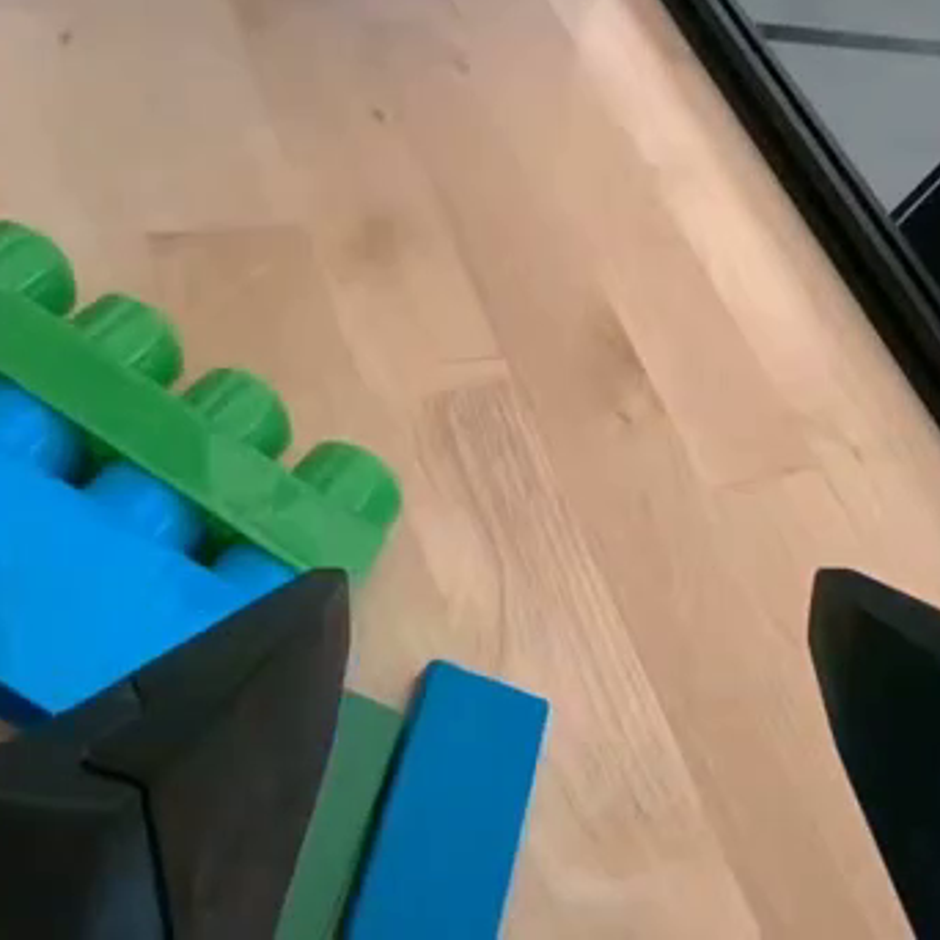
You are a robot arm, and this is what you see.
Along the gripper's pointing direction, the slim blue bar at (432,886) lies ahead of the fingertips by 4 centimeters.
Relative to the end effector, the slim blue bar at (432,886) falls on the left.
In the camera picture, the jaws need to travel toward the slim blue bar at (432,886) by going down.
